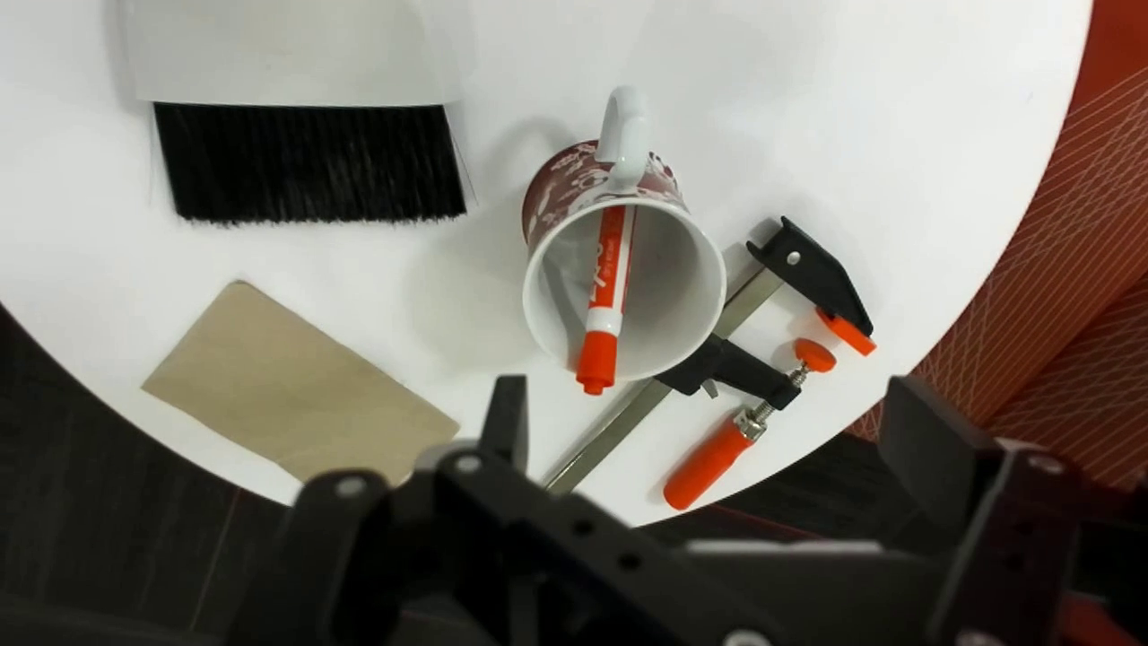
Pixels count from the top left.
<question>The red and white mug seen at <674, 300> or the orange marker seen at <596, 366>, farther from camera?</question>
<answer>red and white mug</answer>
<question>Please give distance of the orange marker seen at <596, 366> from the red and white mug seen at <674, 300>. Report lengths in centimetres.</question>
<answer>7.1</answer>
